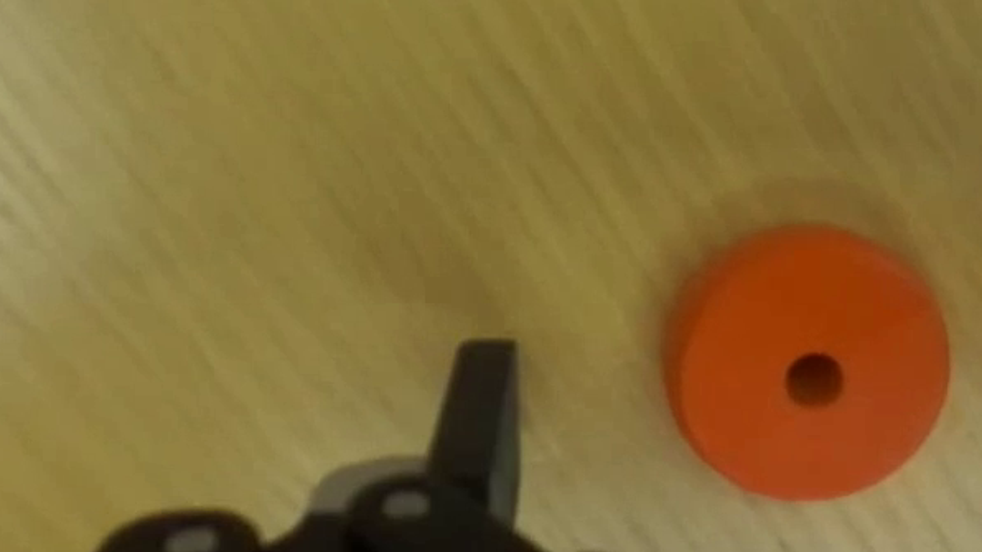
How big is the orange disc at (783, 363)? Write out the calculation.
Physical span ≈ 3.7 cm
Opposite edges: (666, 363), (948, 363)
Span in pixels = 948 - 666 = 282 px
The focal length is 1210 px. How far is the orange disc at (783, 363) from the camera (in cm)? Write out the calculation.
Distance = focal length × physical span / span in pixels = 1210 × 3.7 / 282 = 15.9 cm
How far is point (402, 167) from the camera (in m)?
0.156
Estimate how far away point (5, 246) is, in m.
0.157
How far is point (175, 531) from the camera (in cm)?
10.7
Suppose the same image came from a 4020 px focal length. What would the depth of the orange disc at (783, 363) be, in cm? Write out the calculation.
Distance = focal length × physical span / span in pixels = 4020 × 3.7 / 282 = 52.7 cm
